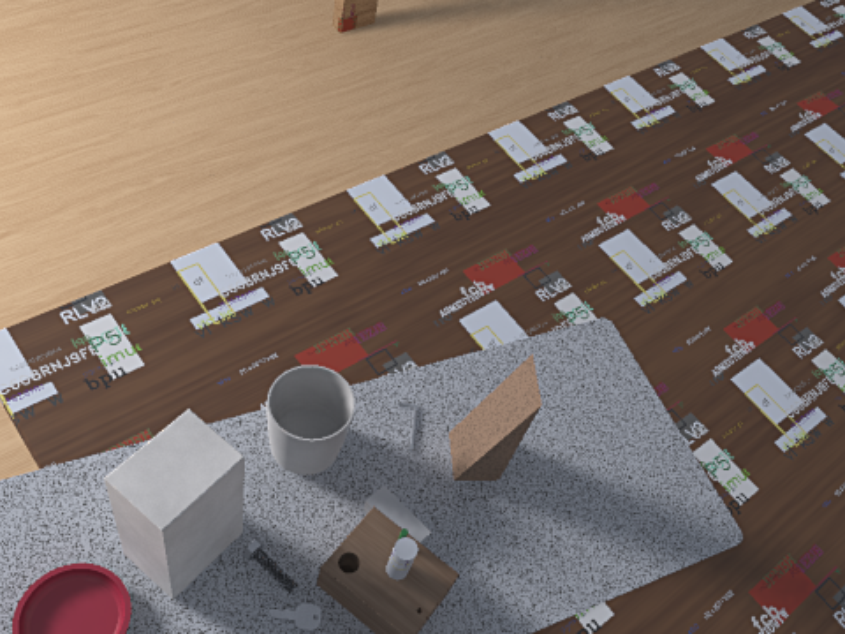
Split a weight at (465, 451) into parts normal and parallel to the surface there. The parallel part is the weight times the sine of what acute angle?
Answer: Roughly 73°.
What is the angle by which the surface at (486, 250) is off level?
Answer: Roughly 0°.
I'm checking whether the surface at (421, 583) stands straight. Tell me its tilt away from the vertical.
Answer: Roughly 90°.
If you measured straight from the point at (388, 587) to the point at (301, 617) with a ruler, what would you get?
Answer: Roughly 72 millimeters.
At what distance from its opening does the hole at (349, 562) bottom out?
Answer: Roughly 28 millimeters.
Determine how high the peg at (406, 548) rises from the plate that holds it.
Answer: Roughly 42 millimeters.
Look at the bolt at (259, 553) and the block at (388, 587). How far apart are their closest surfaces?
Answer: Roughly 14 millimeters.
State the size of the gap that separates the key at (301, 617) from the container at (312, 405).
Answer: Roughly 108 millimeters.
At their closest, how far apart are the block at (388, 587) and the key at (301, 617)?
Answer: Roughly 13 millimeters.
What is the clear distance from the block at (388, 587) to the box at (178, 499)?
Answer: Roughly 73 millimeters.
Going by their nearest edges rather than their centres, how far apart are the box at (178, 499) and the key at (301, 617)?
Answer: Roughly 59 millimeters.
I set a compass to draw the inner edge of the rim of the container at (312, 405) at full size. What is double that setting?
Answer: Roughly 66 millimeters.
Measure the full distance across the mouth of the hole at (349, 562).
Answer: Roughly 16 millimeters.
